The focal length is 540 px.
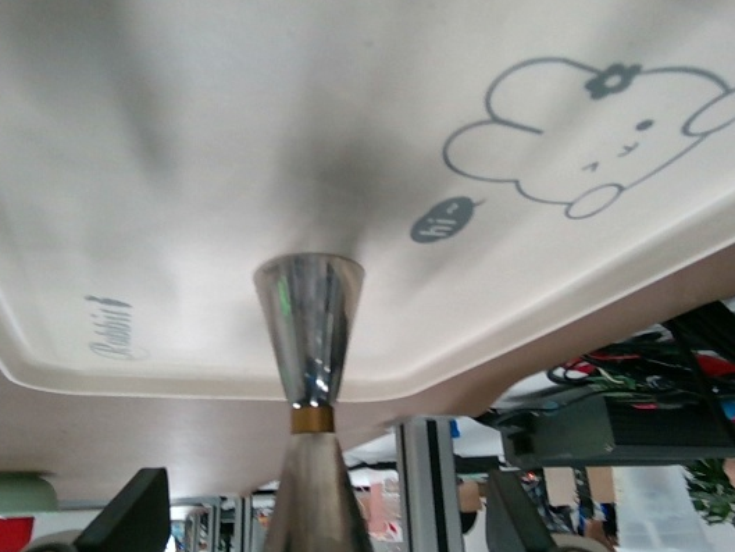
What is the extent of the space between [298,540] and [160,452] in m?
0.553

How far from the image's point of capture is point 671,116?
128 mm

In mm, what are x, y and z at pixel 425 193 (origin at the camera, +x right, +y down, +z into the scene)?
(16, -23, 152)

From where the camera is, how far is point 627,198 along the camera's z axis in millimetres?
160

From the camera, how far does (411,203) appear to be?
0.156 m

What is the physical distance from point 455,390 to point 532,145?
0.860 feet

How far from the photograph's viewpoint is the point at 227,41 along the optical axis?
0.100 meters

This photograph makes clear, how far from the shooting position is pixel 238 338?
256 mm

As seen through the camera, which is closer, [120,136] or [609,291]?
[120,136]

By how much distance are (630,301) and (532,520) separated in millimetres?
153

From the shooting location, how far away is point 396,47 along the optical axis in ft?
0.342

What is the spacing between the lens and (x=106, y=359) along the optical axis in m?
0.275

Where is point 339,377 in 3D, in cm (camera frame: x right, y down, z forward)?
(-1.0, 3.5, 18.3)

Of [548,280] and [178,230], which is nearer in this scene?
[178,230]

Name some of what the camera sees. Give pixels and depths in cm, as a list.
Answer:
- vessel [307,306]: 18.0 cm
- tray [189,124]: 12.0 cm

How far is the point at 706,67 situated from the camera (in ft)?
0.373

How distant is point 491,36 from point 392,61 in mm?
19

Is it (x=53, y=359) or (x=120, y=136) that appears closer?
(x=120, y=136)
